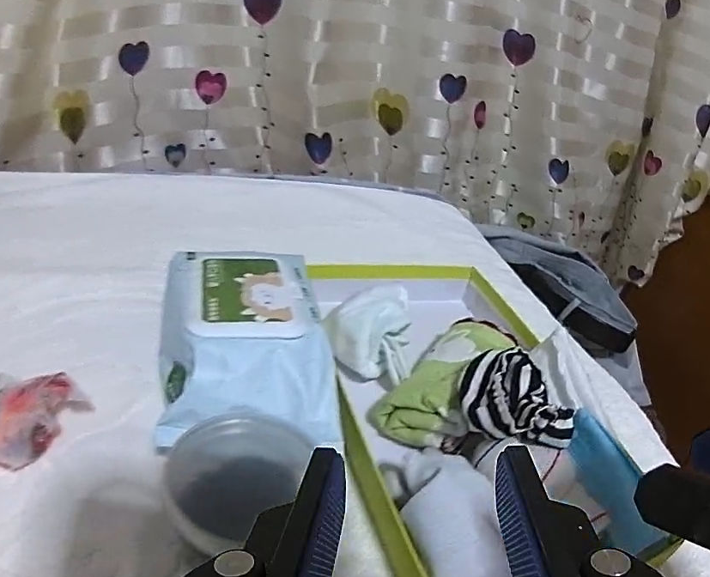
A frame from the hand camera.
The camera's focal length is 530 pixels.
Under 34 centimeters from the camera, the blue face mask seen at (607, 474)? Yes.
Under 10 centimeters from the camera, the shallow box seen at (388, 521)? No.
Under 40 centimeters from the camera, the red-and-white wrapper seen at (32, 418)? Yes.
Under 60 centimeters from the camera, the black-and-white striped sock seen at (508, 388)? Yes.
Under 49 centimeters from the camera, the green cloth seen at (427, 384)? Yes.
